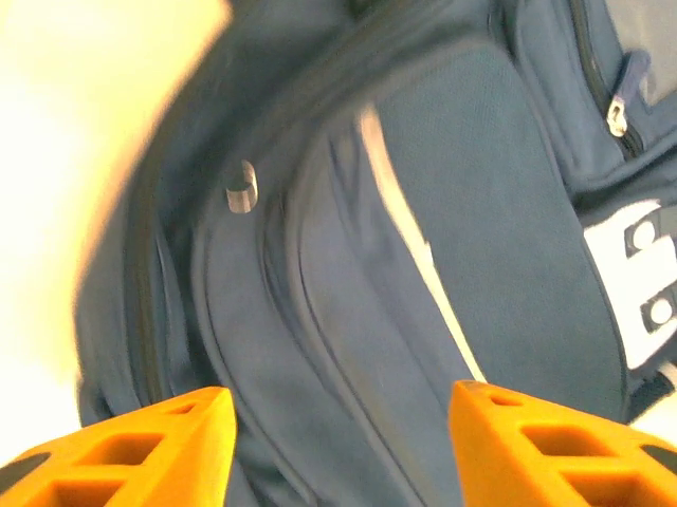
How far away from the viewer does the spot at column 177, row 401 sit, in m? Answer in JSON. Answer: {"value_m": 0.083}
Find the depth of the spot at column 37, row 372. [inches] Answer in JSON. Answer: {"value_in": 7.1}
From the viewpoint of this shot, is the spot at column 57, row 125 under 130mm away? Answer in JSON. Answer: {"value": false}
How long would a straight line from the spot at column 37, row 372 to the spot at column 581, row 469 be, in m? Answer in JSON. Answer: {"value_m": 0.207}
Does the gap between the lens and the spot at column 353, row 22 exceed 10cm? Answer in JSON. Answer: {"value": true}
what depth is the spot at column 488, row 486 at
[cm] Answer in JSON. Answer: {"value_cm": 7.2}
